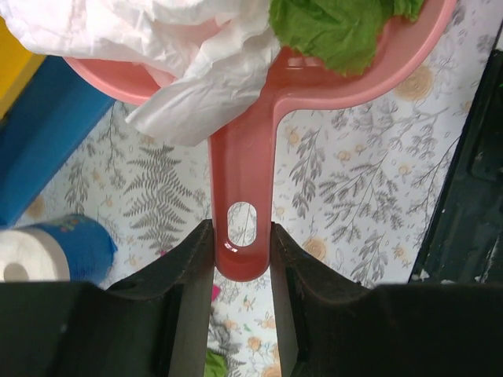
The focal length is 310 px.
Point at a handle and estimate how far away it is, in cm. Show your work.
Pixel: (241, 148)
Edges: (211, 182), (272, 186)
Apparent size = √((272 - 211)² + (186 - 182)²) = 61 px
True size ≈ 2.4 cm
Distance = focal length · true size / apparent size = 310 · 2.4 / 61 = 12.2 cm
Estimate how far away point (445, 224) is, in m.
0.347
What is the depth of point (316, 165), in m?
0.367
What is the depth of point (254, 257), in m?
0.139
